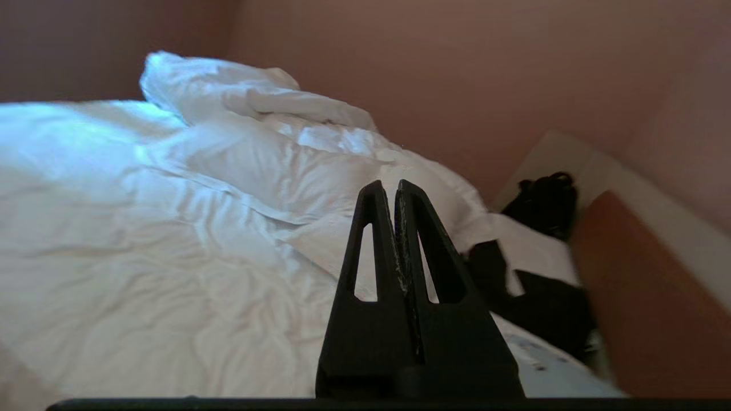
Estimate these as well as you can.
- the penguin pillow at pixel (547, 365) distance from viewpoint: 26.3 inches
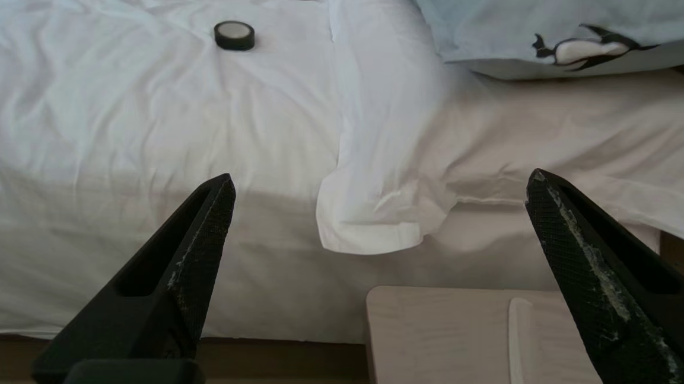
- the pale wooden nightstand at pixel (447, 337) distance from viewpoint: 12.7 inches
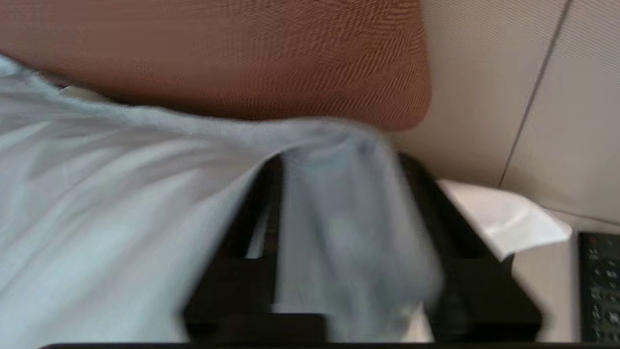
- the dark remote control at pixel (607, 289) distance from viewpoint: 11.8 inches
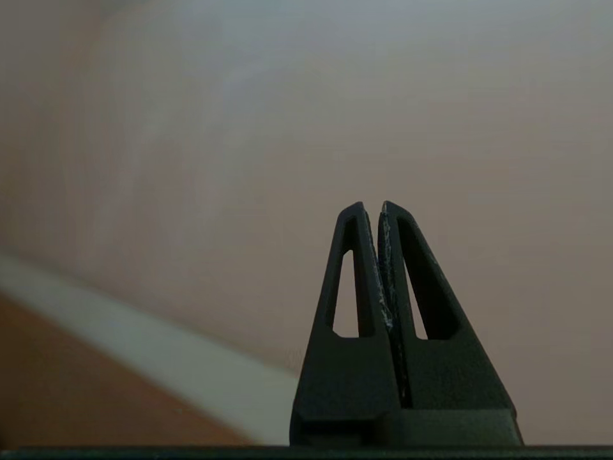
- the point at (114, 306) distance from viewpoint: 43.7 inches
